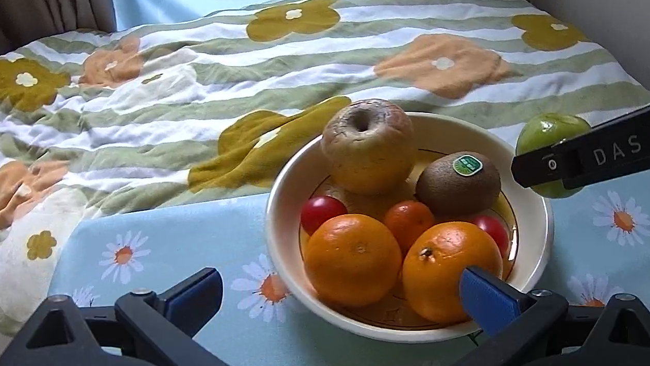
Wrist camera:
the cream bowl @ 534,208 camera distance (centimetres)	24.8
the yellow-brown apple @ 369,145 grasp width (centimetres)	6.5
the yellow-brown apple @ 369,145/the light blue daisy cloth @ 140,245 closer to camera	yellow-brown apple
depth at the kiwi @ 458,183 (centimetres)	25.7
